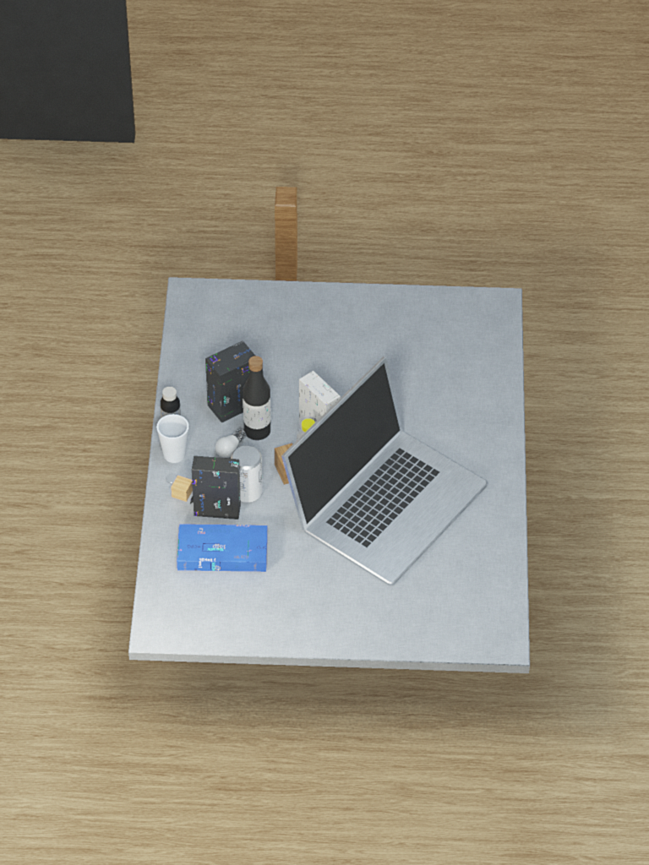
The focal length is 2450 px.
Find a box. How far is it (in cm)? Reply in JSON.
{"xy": [216, 487], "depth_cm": 518.6}
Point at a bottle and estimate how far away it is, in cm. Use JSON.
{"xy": [256, 402], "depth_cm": 530.7}
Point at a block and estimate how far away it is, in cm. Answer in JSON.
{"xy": [182, 488], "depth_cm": 527.4}
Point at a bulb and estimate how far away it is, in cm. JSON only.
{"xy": [229, 443], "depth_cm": 534.4}
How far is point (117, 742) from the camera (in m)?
5.771
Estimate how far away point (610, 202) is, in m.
6.932
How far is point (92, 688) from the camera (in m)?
5.869
